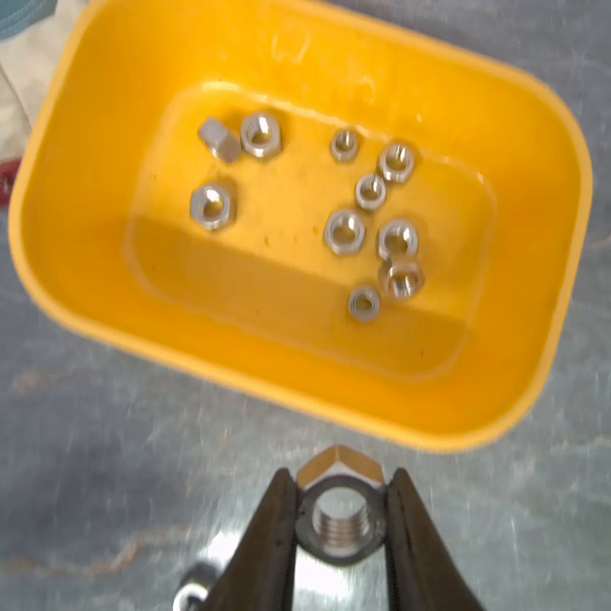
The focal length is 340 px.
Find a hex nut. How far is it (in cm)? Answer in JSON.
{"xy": [213, 211], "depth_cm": 21.0}
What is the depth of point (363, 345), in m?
0.208
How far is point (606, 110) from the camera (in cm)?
22.4
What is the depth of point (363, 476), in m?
0.087
